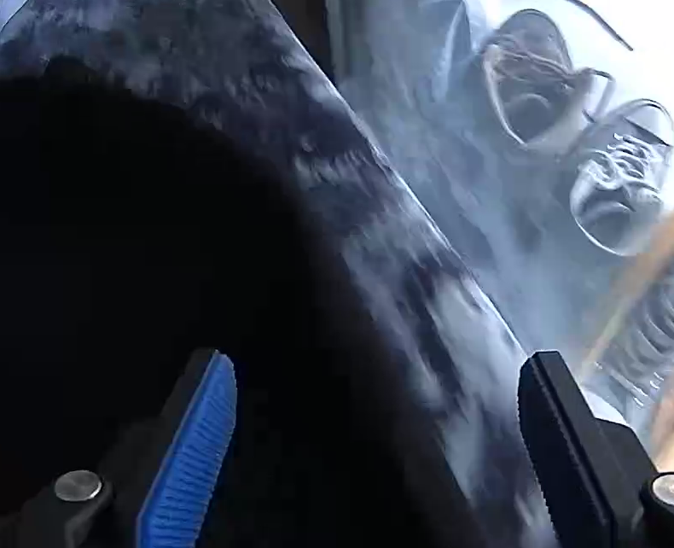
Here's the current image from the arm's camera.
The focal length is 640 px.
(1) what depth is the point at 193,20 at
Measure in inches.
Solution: roughly 11 in
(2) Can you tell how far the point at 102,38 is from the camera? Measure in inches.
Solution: roughly 11 in
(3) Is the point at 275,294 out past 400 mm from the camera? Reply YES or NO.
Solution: NO
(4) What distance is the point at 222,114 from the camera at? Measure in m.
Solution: roughly 0.26 m
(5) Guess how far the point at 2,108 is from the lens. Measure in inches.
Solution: roughly 9 in
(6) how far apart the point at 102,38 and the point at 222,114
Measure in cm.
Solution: roughly 8 cm
